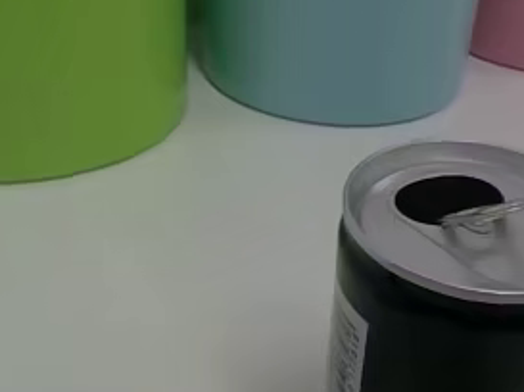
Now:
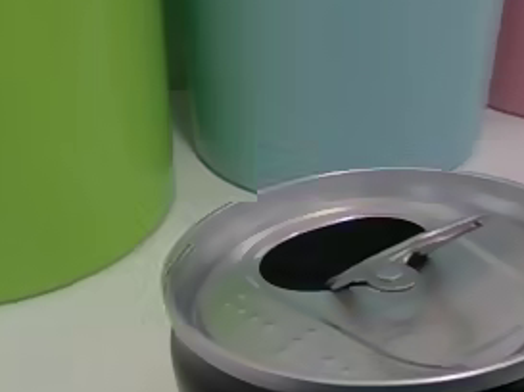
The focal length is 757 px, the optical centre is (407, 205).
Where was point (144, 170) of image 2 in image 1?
[163, 81]
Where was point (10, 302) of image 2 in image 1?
[43, 185]
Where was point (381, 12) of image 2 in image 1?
out of view
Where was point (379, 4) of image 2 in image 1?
out of view
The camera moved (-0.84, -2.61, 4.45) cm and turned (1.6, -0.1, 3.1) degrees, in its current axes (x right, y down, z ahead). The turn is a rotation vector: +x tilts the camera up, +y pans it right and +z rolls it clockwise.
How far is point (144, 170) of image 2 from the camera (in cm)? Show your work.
Match in image 1: (163, 81)
Lens distortion: small
With the camera's turn undone = (163, 81) rotated by (-1.6, 0.1, -3.1) degrees = (160, 116)
Disparity in y = 116 − 170 = -54 px
Pixels from centre = 116 − 205 = -89 px
Depth = (focal length × move down − pixels from centre × move ahead) ÷ disparity = (757 × (-2.61) − (-89) × 4.45) ÷ (-54) = (-1975.77 − (-396.05)) ÷ (-54) = -1579.72 ÷ (-54) = 29.3 cm
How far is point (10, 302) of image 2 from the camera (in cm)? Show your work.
Match in image 1: (43, 185)
Lens distortion: small
With the camera's turn undone = (43, 185) rotated by (-1.6, 0.1, -3.1) degrees = (45, 226)
Disparity in y = 226 − 302 = -76 px
Pixels from centre = 226 − 205 = 21 px
Depth = (focal length × move down − pixels from centre × move ahead) ÷ disparity = (757 × (-2.61) − 21 × 4.45) ÷ (-76) = (-1975.77 − 93.45) ÷ (-76) = -2069.22 ÷ (-76) = 27.2 cm
